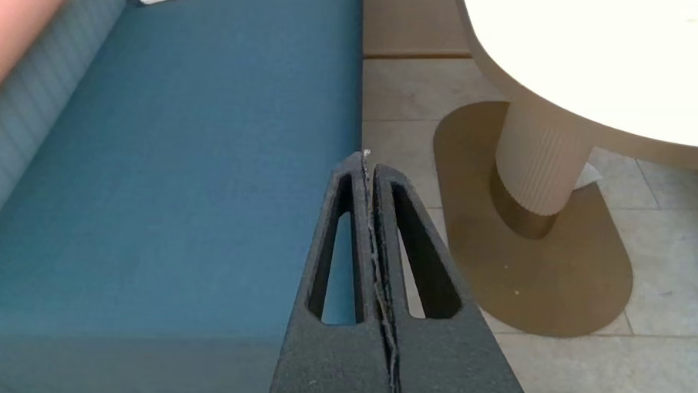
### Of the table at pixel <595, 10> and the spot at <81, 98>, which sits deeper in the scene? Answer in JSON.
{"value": "spot at <81, 98>"}

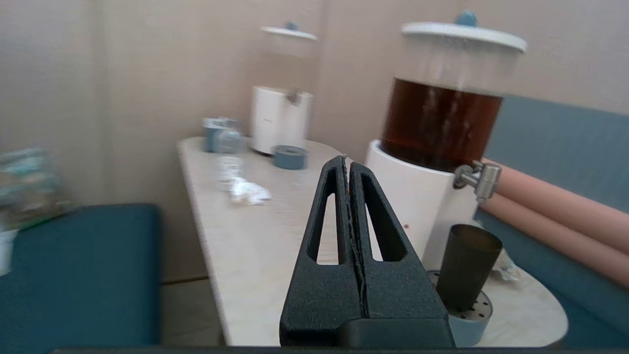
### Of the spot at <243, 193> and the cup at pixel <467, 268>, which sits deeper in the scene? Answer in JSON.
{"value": "spot at <243, 193>"}

